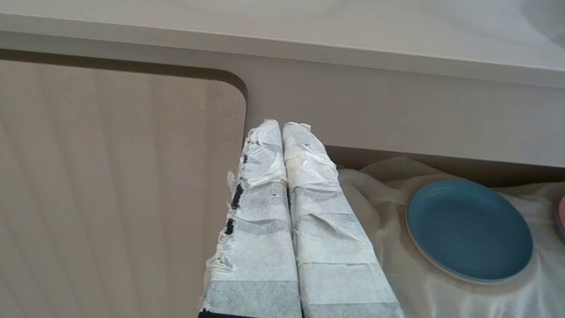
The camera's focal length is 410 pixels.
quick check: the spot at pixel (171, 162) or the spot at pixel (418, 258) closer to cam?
spot at pixel (171, 162)
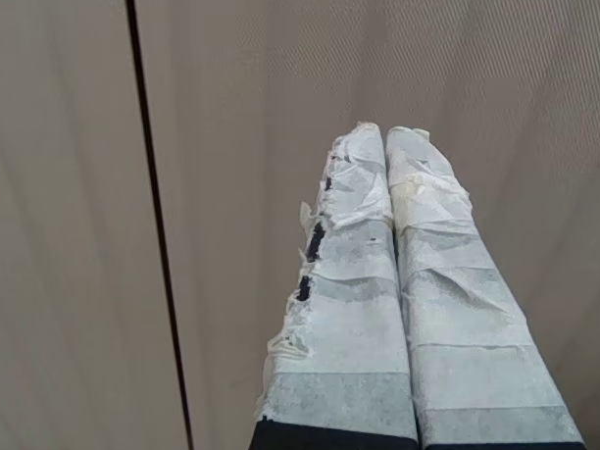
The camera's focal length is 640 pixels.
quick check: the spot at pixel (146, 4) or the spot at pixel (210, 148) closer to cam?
spot at pixel (146, 4)
